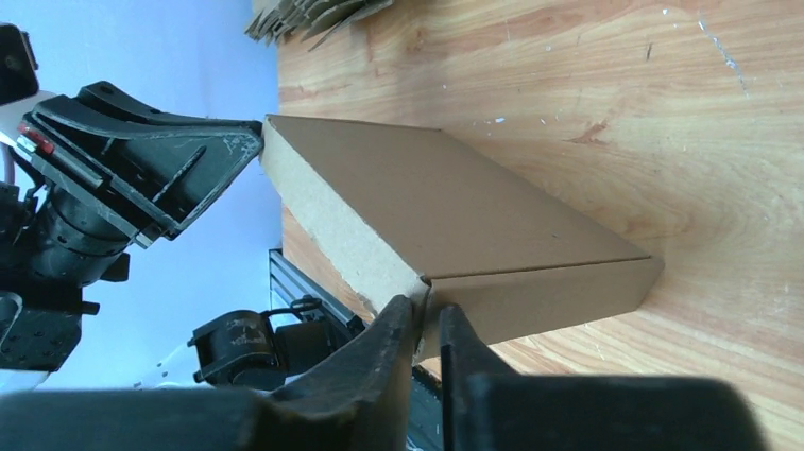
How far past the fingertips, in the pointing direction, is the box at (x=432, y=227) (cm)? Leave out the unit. 3.7
